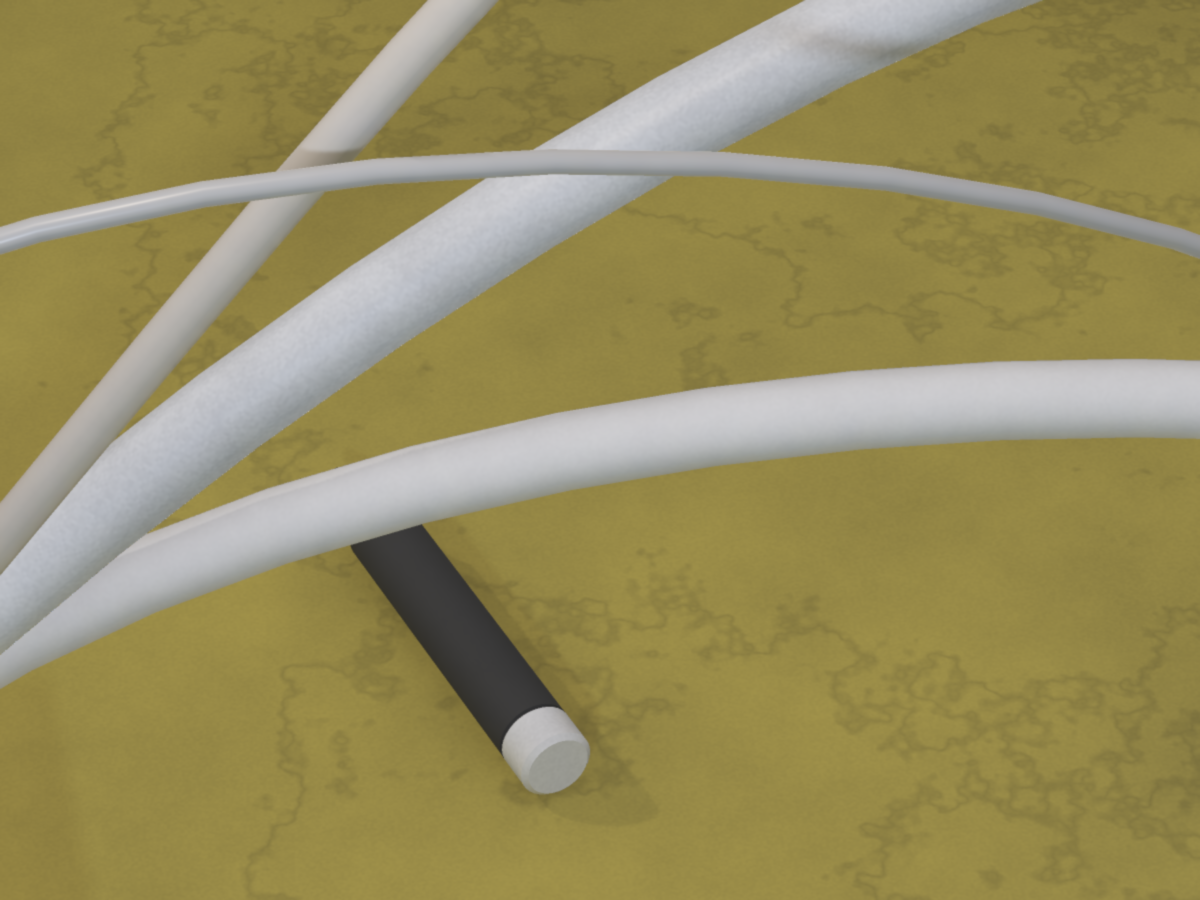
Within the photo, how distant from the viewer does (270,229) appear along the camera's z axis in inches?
18.34

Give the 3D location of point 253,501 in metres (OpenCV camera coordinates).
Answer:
(-0.052, 0.008, 0.555)

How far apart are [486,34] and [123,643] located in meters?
0.229

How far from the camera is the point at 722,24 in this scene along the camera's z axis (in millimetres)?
895

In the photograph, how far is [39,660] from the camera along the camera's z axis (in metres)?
0.564

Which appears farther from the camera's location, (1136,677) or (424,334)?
(424,334)

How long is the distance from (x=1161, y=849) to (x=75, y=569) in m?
0.225

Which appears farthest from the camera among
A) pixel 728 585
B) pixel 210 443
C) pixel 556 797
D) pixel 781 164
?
pixel 728 585

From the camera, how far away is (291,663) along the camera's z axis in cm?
71.4

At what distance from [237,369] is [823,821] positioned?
18.5cm

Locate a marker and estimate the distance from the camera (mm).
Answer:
[477,659], 694 mm

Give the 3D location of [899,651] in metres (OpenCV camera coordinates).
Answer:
(0.057, 0.039, 0.716)

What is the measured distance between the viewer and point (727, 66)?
538 millimetres

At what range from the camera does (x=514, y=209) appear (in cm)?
53.6

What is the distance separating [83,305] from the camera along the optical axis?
80.6cm

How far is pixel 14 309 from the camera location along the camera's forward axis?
80.5 centimetres

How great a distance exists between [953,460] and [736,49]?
0.236 m
